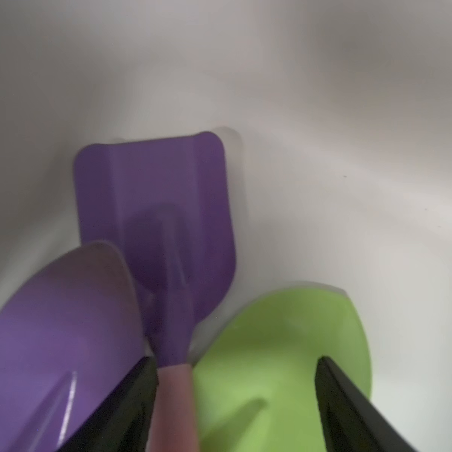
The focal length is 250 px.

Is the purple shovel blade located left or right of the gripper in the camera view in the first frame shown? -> left
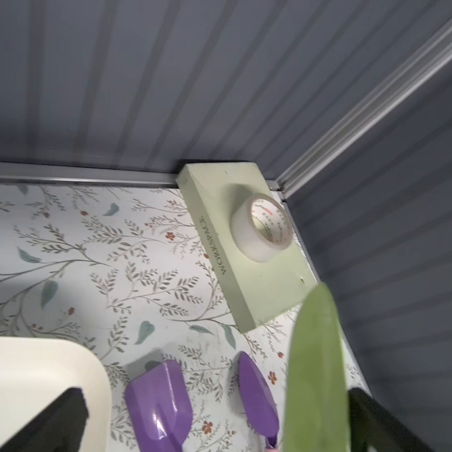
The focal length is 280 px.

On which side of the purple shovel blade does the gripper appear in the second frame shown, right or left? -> right
